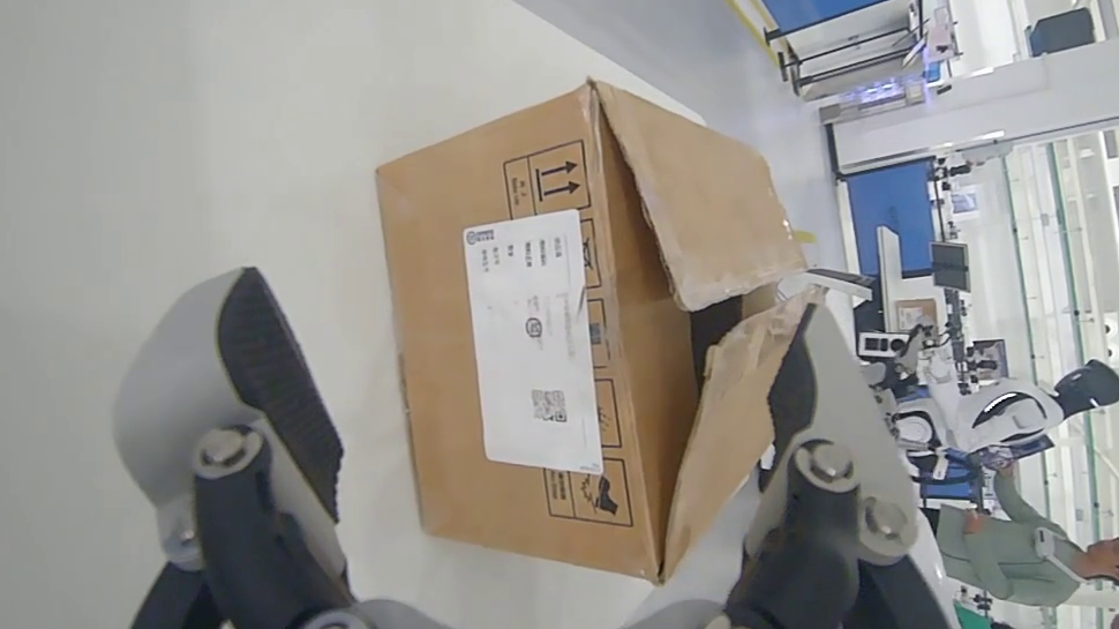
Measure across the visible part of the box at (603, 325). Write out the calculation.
Actual size: about 23.6 cm
Opposite edges: (573, 91), (635, 573)
Size in pixels = sqrt((635 - 573)^2 + (573 - 91)^2) = 486 px
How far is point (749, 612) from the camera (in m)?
0.064
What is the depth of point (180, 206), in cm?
25.7
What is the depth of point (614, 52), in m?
2.047
